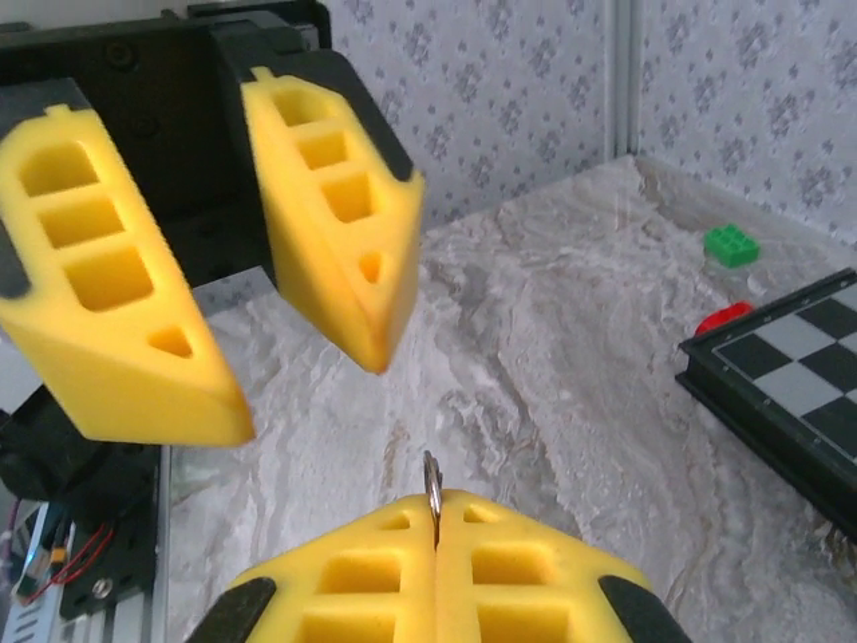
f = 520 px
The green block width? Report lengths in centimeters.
about 5.1 cm
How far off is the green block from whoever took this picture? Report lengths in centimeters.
about 54.6 cm
